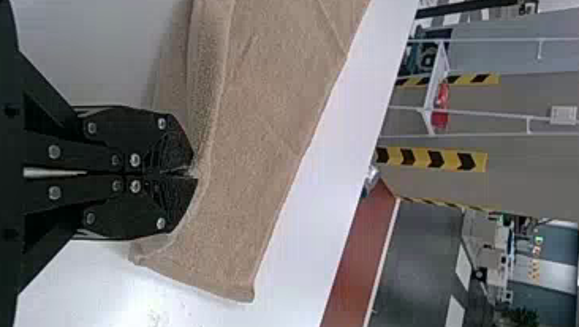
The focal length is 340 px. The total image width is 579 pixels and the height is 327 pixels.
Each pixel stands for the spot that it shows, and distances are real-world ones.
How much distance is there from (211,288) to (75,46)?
0.248 meters

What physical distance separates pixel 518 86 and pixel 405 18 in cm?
186.6

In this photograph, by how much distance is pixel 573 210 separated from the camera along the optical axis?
2109 mm

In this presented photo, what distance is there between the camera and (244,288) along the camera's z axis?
38.9 cm

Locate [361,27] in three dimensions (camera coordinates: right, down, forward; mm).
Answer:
(123, -231, 581)

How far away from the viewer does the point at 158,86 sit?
1.030ft

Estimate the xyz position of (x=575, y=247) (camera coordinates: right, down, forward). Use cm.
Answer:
(841.6, 247.4, 948.5)

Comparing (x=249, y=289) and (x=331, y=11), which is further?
(x=331, y=11)

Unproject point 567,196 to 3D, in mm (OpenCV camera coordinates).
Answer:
(1703, 204, 1984)

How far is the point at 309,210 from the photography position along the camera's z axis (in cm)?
49.9

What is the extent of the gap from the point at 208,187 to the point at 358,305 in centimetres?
259.1

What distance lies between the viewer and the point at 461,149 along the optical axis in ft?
6.965

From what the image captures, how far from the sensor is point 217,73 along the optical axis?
33.1 centimetres

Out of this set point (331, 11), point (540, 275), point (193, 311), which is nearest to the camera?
point (193, 311)

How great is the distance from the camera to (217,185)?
360mm

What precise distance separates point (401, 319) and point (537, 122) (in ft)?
8.180

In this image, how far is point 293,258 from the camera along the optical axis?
1.562ft

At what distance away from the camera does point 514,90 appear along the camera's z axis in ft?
6.974

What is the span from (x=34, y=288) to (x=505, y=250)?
27.636ft

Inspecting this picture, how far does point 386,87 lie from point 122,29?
0.510 metres

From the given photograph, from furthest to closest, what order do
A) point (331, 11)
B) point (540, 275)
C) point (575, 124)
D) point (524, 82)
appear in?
point (540, 275), point (524, 82), point (575, 124), point (331, 11)

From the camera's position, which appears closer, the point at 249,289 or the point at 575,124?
the point at 249,289

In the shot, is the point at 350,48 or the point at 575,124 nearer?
the point at 350,48
